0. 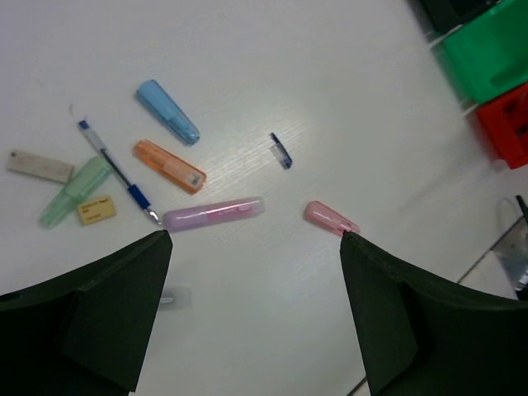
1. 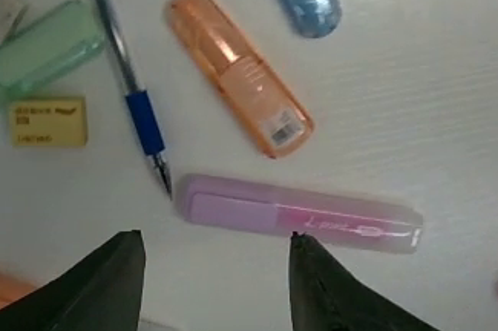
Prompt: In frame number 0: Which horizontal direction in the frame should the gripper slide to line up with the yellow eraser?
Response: left

